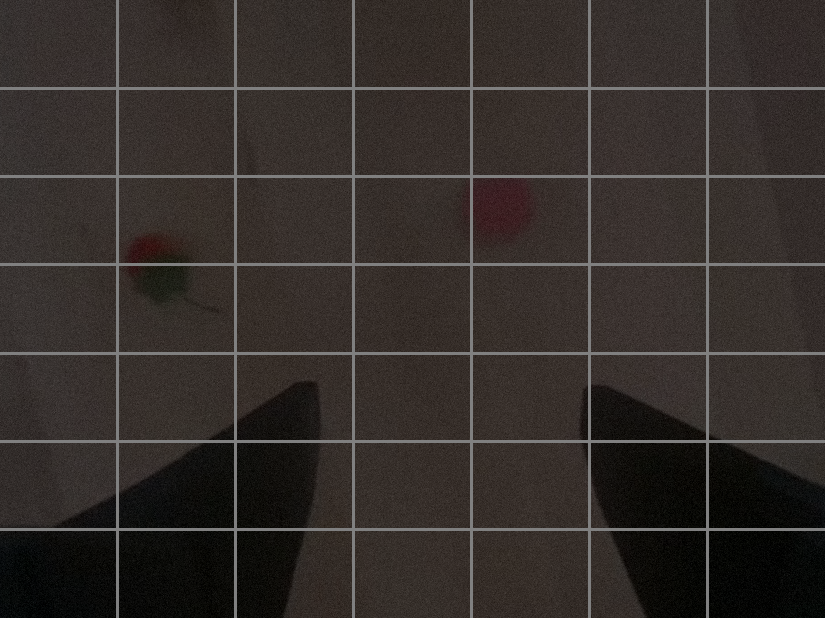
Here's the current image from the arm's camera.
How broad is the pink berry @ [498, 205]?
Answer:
3.4cm.
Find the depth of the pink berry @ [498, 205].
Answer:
28.0cm.
